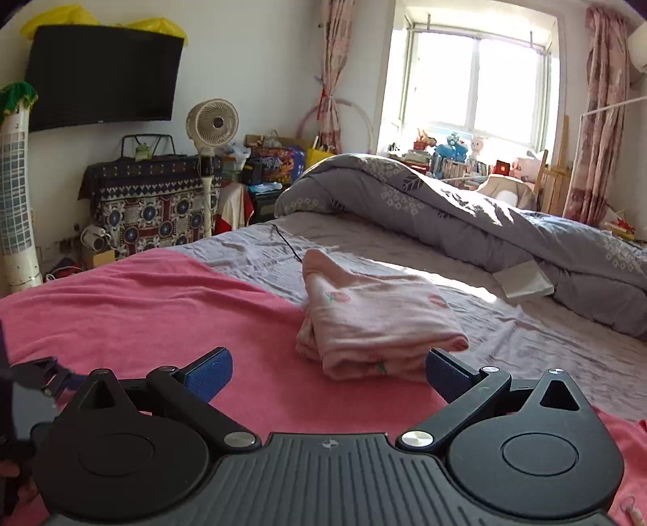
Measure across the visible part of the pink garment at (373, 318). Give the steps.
Physical size ≈ 20.3 cm
Edge pixels: (306, 313), (459, 325)
Size in the image = √((459 − 306)² + (325 − 313)²) = 153 px
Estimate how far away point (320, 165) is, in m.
1.081
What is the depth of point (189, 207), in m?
1.504
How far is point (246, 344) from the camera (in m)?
0.377
